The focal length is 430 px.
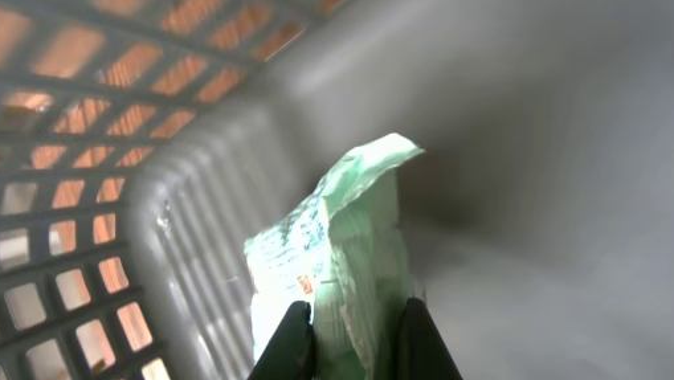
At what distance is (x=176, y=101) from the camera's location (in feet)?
0.630

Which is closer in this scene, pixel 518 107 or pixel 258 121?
pixel 518 107

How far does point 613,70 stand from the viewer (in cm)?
15.0

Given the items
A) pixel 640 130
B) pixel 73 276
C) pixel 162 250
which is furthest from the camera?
pixel 162 250

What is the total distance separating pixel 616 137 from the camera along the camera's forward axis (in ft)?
0.500

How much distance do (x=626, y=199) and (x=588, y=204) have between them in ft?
0.040

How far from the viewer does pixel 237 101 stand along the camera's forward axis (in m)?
0.211

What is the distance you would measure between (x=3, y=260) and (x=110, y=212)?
0.055m

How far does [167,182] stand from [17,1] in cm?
14.5

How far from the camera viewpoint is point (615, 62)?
0.149 meters

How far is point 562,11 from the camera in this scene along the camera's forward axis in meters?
0.154

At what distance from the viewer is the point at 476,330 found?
7.27 inches

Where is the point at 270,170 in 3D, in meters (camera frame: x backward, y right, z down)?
(-0.220, -0.034, -0.010)

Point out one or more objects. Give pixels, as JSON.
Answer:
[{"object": "green-and-white packet", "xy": [338, 221]}]

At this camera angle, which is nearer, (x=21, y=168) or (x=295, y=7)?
(x=295, y=7)

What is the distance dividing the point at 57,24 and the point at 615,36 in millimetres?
182

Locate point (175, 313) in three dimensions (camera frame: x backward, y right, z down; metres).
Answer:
(-0.261, -0.098, 0.074)

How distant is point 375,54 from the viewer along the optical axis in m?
0.187
